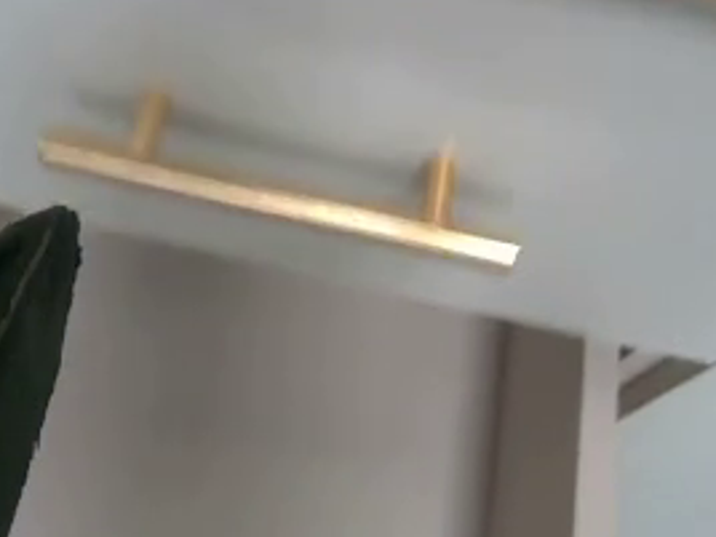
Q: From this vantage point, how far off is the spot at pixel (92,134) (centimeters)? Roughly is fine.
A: I'd say 34 centimeters.
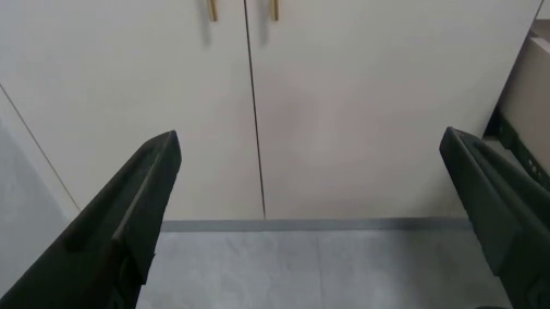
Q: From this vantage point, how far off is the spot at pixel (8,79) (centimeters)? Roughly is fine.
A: I'd say 50 centimeters.
